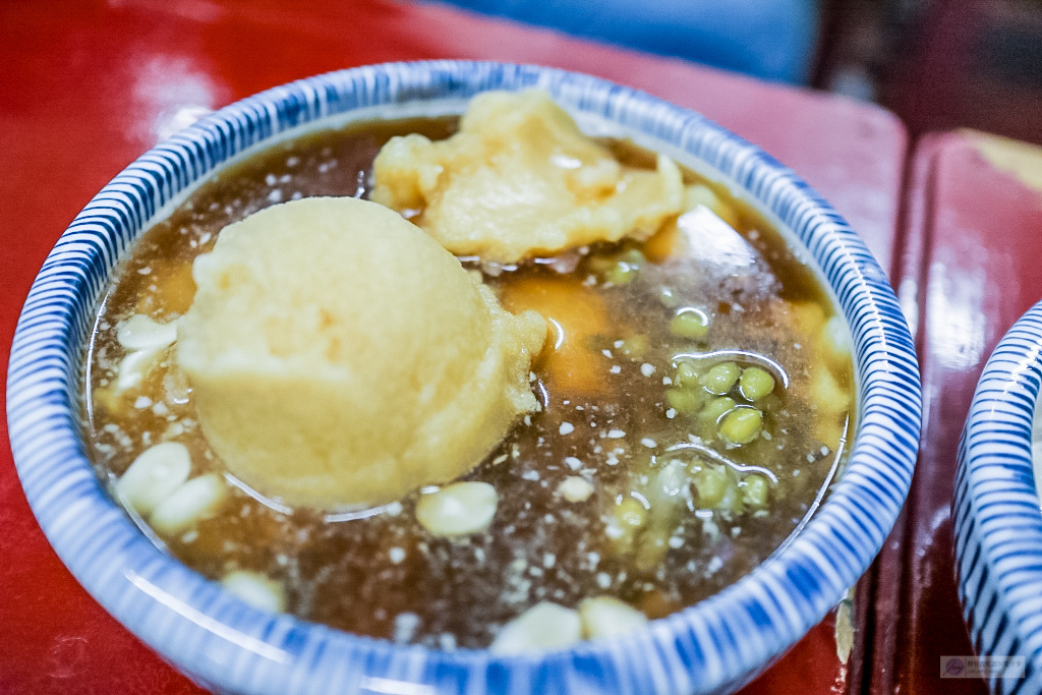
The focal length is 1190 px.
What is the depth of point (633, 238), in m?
0.247
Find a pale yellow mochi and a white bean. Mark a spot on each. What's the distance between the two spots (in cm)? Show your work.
Pale yellow mochi: at (349, 354), depth ≈ 18.4 cm
White bean: at (538, 631), depth ≈ 17.4 cm
Difference across the image ≈ 5.0 cm
Depth difference = 18.4 − 17.4 = 1.0 cm
Straight-line distance = √(difference across the image² + depth difference²) = √(5.0² + 1.0²) = 5.1 cm
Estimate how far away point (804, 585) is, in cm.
16.8
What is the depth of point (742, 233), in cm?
24.7
